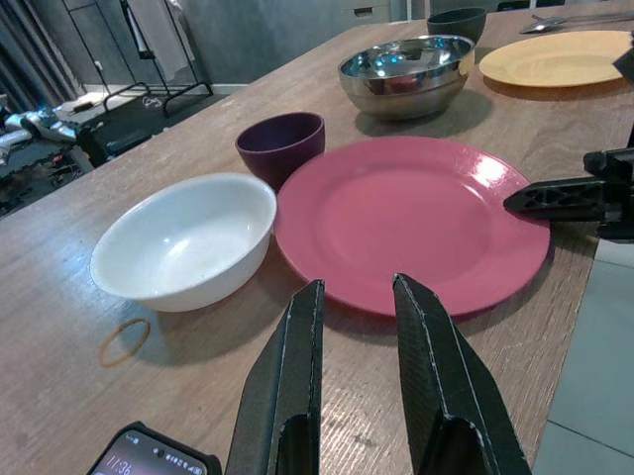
- Panning which way, left or right, would carry the phone out of view before it ever reaches the centre?
- Right.
- Laying a cloth over one half of the frame, right or left, which half leaves the phone covered?
- Left.
